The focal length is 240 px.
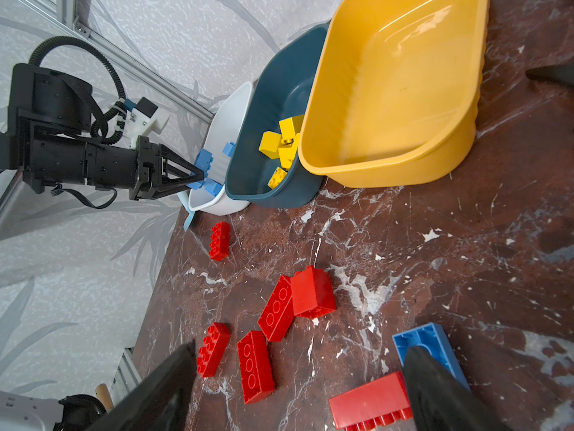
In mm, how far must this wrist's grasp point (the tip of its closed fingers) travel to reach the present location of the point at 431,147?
149

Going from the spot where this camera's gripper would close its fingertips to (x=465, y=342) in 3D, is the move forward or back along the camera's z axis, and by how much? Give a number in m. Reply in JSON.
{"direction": "forward", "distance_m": 0.071}

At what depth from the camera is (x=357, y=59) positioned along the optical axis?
1.067 ft

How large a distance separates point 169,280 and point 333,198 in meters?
0.506

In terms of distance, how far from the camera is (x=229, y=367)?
34.3 cm

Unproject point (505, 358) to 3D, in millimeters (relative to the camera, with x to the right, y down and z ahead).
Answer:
(139, 85, 148)

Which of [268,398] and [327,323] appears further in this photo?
[268,398]

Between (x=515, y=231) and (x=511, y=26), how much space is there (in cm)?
17.7

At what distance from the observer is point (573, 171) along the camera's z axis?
152 mm

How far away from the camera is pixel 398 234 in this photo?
0.225m

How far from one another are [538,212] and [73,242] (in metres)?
0.875

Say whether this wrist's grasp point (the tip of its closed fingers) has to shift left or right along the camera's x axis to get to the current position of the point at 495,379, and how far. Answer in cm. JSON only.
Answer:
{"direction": "right", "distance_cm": 13.0}

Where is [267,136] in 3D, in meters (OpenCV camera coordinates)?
(-0.032, -0.122, 0.405)

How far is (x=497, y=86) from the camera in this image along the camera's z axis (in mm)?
201

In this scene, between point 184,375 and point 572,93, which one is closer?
point 184,375

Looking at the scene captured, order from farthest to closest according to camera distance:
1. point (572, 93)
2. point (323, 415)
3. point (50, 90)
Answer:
point (50, 90) > point (323, 415) > point (572, 93)

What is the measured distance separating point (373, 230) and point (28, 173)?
0.412 metres

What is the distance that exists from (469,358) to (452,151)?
13.8 cm

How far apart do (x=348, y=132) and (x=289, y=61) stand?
186mm

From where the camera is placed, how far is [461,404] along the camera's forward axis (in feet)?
0.200

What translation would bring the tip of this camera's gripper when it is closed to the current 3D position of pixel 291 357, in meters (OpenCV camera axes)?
(0.002, 0.097, 0.176)

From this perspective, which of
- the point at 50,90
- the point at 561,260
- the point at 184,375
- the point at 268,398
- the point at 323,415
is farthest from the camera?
the point at 50,90

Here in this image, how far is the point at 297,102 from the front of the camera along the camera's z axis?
42.9cm

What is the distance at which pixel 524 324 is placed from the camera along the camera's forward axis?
0.147 m

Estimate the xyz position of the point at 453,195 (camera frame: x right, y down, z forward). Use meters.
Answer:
(0.141, -0.016, 0.200)

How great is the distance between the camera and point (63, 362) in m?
0.625

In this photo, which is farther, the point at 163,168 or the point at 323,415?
the point at 163,168
